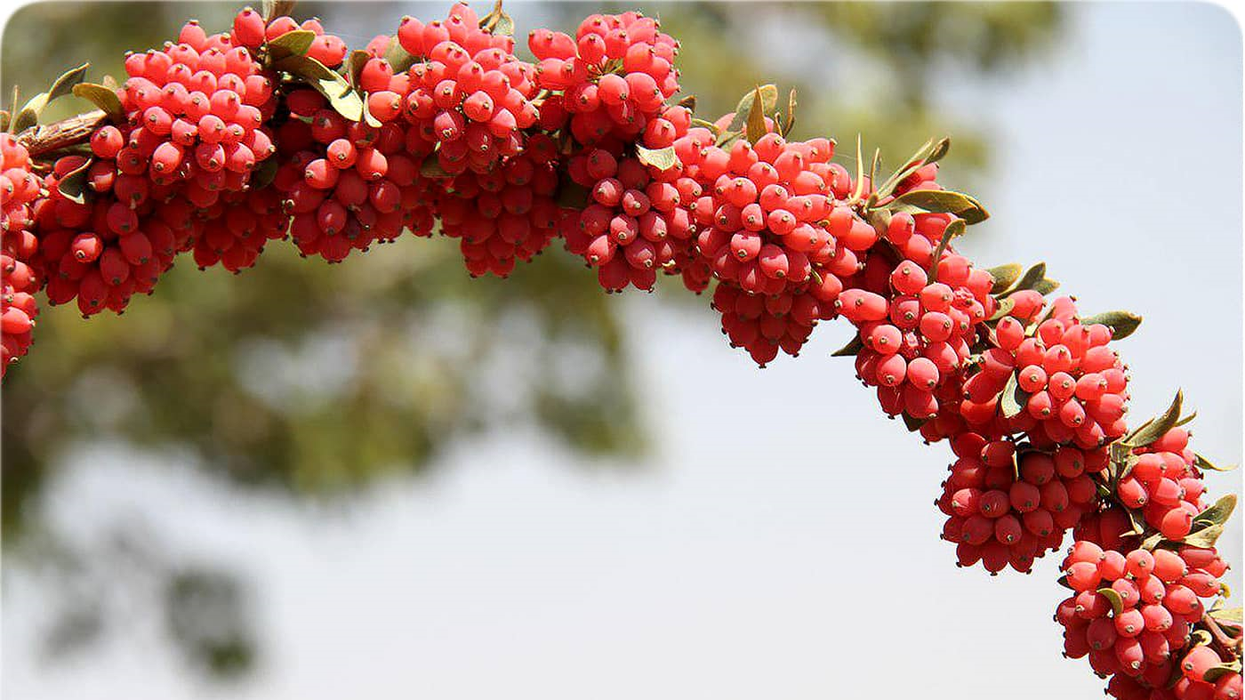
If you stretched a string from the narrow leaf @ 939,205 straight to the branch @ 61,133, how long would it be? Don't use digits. twenty-two centimetres
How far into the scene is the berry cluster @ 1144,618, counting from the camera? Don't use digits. forty-three centimetres
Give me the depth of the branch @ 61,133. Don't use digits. forty-four centimetres
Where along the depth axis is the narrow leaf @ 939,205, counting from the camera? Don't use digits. forty-five centimetres
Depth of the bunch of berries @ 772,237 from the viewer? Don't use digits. forty-four centimetres
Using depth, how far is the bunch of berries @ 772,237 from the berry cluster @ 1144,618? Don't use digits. thirteen centimetres
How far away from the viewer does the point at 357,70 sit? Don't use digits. forty-five centimetres
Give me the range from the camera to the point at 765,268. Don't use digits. forty-four centimetres
